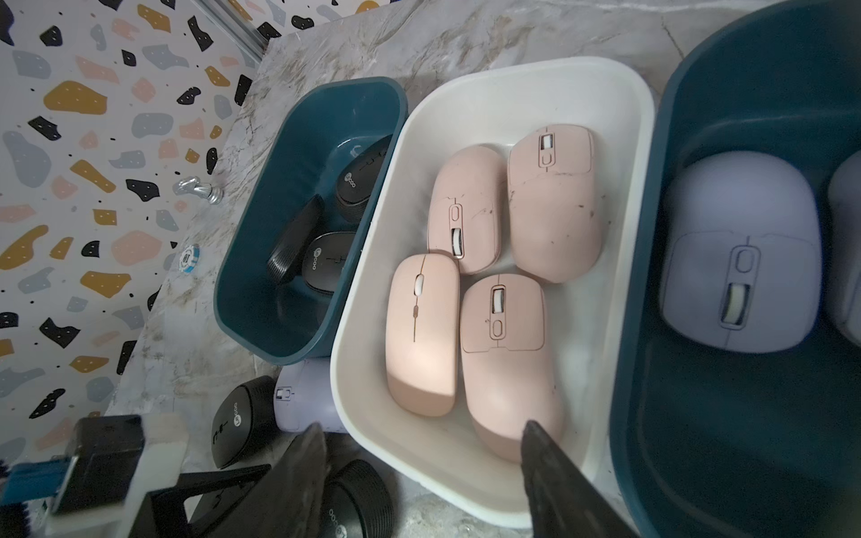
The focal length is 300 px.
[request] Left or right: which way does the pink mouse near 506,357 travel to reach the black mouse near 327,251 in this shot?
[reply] Left.
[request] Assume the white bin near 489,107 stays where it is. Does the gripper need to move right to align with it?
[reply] Yes.
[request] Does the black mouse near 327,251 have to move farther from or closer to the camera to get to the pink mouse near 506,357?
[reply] Closer.
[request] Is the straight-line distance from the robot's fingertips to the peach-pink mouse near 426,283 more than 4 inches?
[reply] Yes.
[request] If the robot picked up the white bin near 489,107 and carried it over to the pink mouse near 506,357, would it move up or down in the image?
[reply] Down.
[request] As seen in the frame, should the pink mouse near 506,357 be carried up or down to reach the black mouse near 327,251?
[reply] Up.
